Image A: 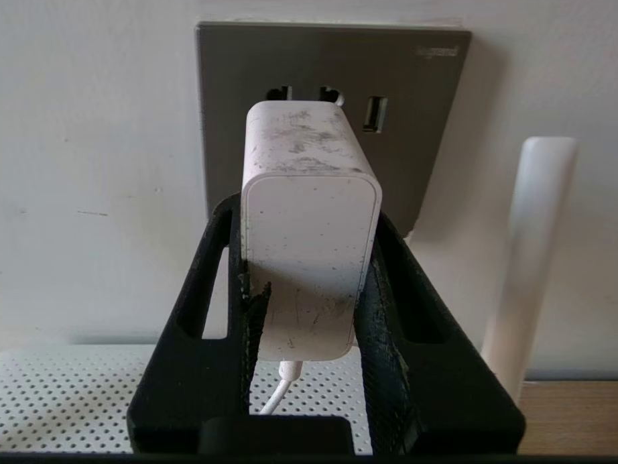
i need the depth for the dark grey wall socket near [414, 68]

0.141 metres

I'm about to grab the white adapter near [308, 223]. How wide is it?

0.030 metres

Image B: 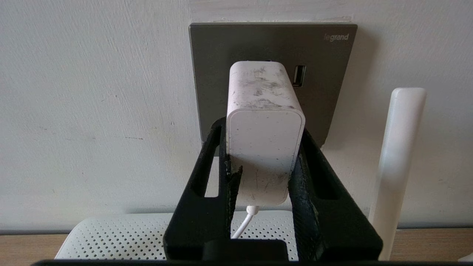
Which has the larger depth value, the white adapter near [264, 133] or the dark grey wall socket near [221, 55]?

The dark grey wall socket

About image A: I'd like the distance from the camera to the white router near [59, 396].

0.196 metres

